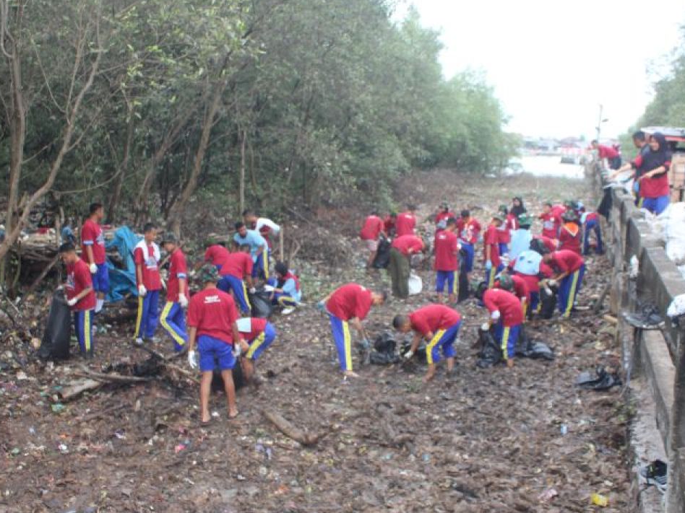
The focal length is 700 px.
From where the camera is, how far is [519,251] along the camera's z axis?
12834mm

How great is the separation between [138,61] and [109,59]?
27.4 inches

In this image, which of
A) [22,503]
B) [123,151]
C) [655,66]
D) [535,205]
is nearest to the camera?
[22,503]

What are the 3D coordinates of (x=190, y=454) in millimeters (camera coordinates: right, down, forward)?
(-1436, 1873, 6668)

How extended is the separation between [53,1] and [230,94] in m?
5.69

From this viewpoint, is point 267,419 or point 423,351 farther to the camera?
point 423,351

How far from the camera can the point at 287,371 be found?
896 centimetres

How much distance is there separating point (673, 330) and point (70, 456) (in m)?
5.28

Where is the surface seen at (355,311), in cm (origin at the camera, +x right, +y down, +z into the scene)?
(17, 71, 898)

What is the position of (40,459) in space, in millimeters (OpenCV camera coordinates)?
(-2692, 1814, 6351)

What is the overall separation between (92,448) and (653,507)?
192 inches

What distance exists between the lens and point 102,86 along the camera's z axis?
9843 mm

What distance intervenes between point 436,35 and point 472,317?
19.6 meters

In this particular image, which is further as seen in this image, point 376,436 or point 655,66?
point 655,66

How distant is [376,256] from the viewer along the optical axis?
15.3 meters

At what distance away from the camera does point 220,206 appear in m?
16.7

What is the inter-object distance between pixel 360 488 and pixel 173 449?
1.86 metres

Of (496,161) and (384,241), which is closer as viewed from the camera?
(384,241)

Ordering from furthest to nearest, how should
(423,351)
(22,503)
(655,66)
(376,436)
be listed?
(655,66), (423,351), (376,436), (22,503)

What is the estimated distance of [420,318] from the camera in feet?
28.9

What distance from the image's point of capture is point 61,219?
11.4 meters

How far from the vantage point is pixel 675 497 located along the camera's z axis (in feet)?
10.5

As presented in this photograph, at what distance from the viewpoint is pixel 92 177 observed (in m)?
12.1
